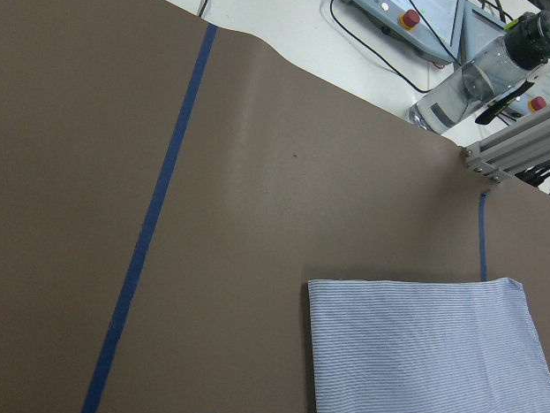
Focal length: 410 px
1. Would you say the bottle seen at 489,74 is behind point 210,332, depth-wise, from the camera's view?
yes
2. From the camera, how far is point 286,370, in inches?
about 14.0 inches
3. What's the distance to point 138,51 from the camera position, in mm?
about 393 millimetres
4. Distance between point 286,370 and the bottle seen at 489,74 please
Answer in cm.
about 49.3 centimetres
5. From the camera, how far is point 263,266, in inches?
about 14.9 inches
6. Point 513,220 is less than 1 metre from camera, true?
yes
